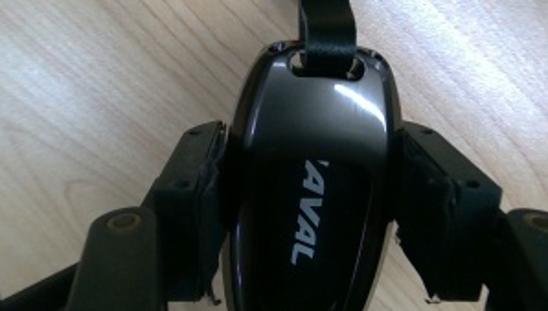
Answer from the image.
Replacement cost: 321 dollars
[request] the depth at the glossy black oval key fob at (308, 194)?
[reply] About 8 cm
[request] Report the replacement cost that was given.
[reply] The replacement cost is 321 dollars.
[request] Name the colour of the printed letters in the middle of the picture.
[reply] White or light grey
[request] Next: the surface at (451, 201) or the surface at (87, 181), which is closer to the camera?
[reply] The surface at (451, 201)
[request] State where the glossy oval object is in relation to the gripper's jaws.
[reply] The glossy oval object is between the two gripper jaws.
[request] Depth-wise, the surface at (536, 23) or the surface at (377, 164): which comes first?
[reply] The surface at (377, 164)
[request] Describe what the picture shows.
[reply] A gripper's two black jaws hold a glossy dark oval key fob with a black strap above a light wood-grain surface.
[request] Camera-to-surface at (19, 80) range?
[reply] About 14 cm
